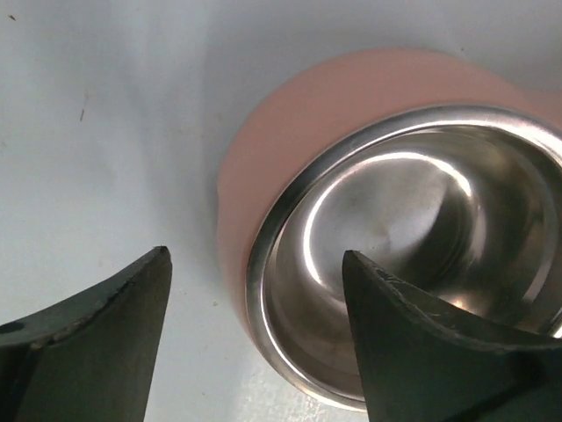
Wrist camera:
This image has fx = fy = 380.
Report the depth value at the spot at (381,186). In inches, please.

6.9 in

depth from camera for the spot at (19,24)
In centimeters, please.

13.9 cm

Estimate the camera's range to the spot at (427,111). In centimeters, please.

11.8 cm

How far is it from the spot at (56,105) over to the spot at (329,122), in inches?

4.5 in

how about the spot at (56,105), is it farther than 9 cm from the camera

yes

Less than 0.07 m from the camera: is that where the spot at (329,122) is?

no

